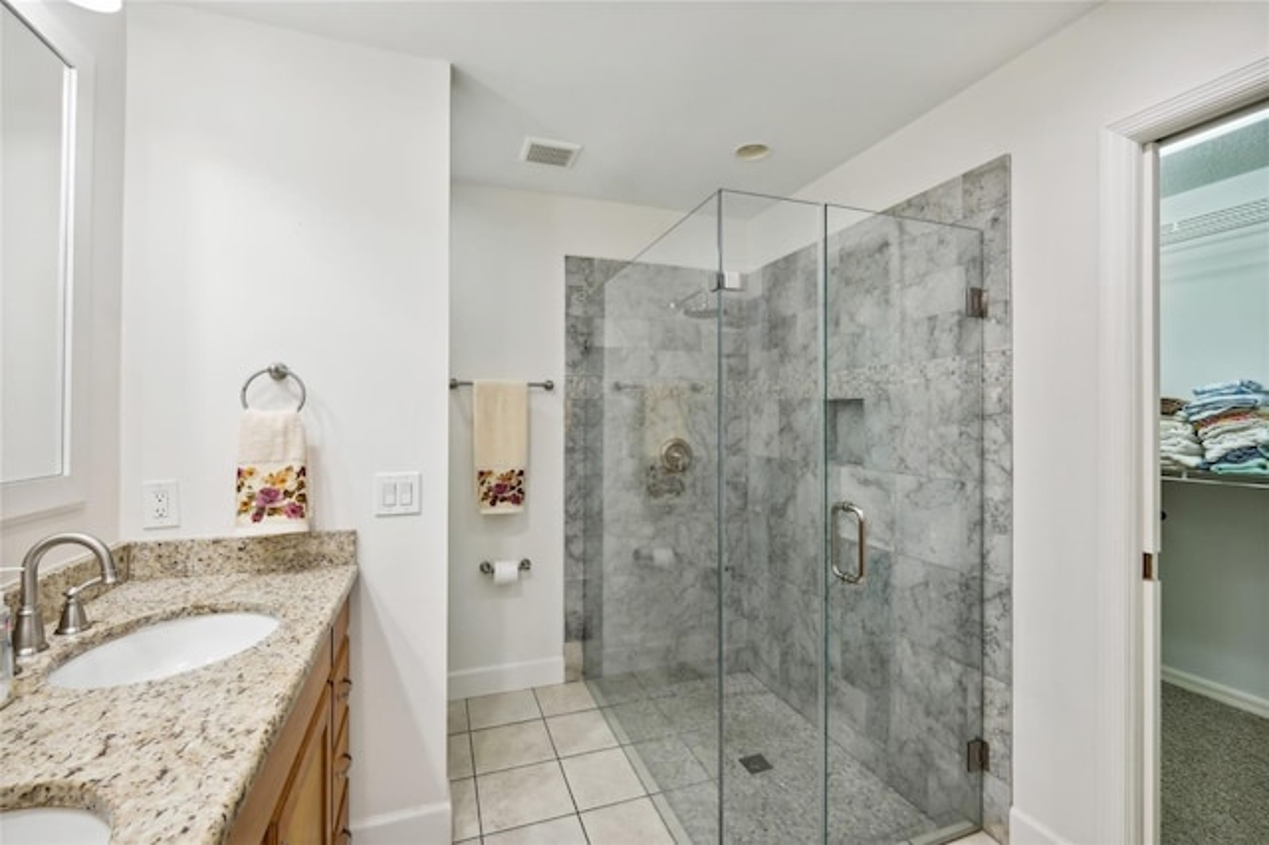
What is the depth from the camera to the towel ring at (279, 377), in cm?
160.4
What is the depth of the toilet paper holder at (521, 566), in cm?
278.4
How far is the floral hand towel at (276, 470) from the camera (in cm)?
153.5
